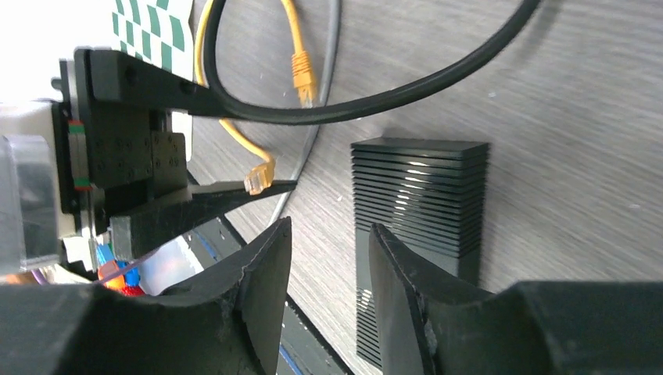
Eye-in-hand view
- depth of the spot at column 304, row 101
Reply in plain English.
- The camera's distance to the spot at column 304, row 101 comes out to 23.2 cm.
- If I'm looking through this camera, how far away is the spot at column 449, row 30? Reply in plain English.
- Seen from the camera, the spot at column 449, row 30 lies at a depth of 16.3 cm.
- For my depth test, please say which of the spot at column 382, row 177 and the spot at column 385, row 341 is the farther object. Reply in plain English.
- Given the spot at column 382, row 177 and the spot at column 385, row 341, the farther one from the lens is the spot at column 382, row 177.
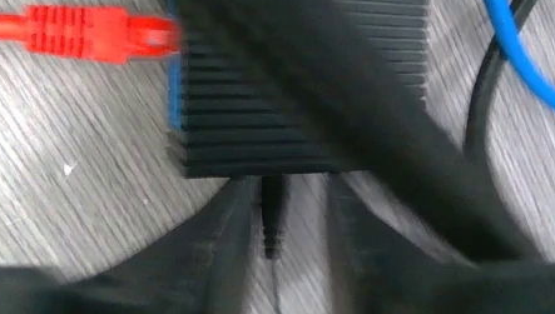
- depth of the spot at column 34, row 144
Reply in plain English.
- The camera's distance to the spot at column 34, row 144 comes out to 14.4 cm.
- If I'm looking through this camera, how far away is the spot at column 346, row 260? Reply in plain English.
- Seen from the camera, the spot at column 346, row 260 lies at a depth of 8.9 cm.
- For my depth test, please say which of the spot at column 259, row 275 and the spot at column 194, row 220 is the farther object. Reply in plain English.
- Given the spot at column 259, row 275 and the spot at column 194, row 220, the farther one from the lens is the spot at column 259, row 275.
